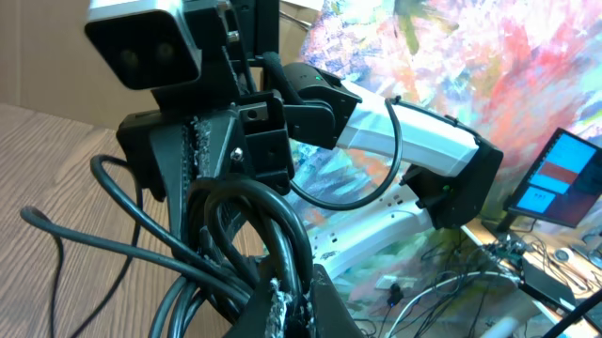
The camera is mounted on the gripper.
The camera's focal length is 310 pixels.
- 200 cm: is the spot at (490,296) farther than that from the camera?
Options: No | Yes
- No
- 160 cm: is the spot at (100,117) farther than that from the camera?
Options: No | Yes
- No
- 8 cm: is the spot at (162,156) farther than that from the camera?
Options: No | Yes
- Yes
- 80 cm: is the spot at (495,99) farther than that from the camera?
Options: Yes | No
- Yes
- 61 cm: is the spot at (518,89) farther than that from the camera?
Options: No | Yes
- Yes
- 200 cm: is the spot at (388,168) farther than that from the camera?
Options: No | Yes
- No
